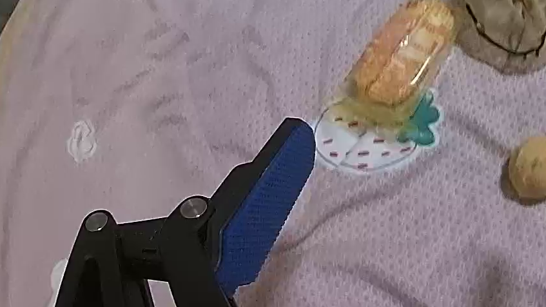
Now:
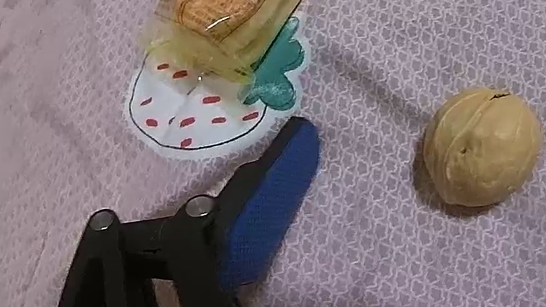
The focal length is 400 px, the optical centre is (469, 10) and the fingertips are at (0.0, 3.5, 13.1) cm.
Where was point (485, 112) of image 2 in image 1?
[543, 148]
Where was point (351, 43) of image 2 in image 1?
[467, 109]
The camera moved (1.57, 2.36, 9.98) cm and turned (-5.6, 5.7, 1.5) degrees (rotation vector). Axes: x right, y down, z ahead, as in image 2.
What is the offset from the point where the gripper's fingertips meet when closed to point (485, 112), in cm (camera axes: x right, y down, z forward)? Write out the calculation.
Match in image 1: (543, 148)
Lens distortion: too large to triangulate
Estimated depth ≈ 10.5 cm
Right of the camera = (x - centre x) · depth / focal length = (485 - 469) · 10.5 / 400 = 0.4 cm
Down from the camera = (y - centre y) · depth / focal length = (112 - 10) · 10.5 / 400 = 2.7 cm
Offset = (right, down, depth) - fingertips = (0.4, 2.7, 10.5) - (0.0, 3.5, 13.1) = (0.4, -0.8, -2.6) cm
Between the fingers? maybe
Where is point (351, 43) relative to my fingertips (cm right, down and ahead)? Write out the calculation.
Match in image 1: (467, 109)
Lens distortion: too large to triangulate
Estimated depth ≈ 12.7 cm
Right of the camera ≈ -3.9 cm
Down from the camera ≈ 1.1 cm
Offset = (right, down, depth) - fingertips = (-3.9, 1.1, 12.7) - (0.0, 3.5, 13.1) = (-3.9, -2.4, -0.4) cm
Between the fingers? no
